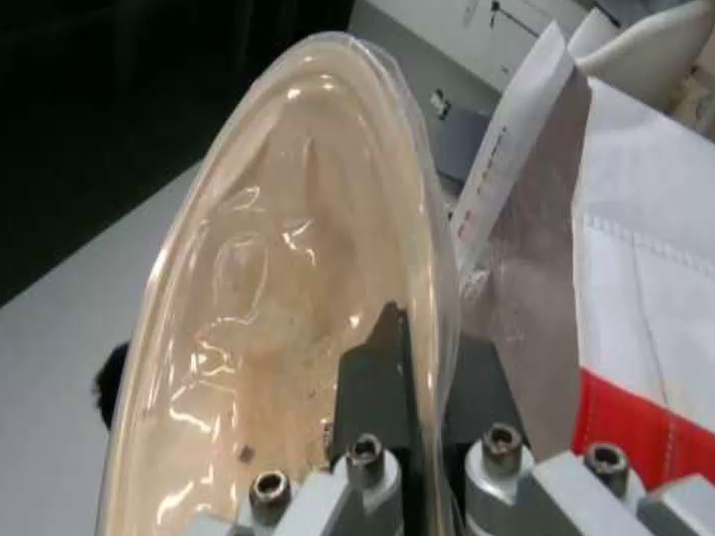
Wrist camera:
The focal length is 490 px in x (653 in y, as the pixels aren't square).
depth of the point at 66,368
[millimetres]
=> 2880 millimetres
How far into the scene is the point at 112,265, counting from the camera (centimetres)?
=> 342.1 centimetres
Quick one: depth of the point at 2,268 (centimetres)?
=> 312.2 centimetres
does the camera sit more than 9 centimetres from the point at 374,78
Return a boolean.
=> True
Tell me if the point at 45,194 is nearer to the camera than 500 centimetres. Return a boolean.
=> True
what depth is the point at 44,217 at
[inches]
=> 135.8 inches
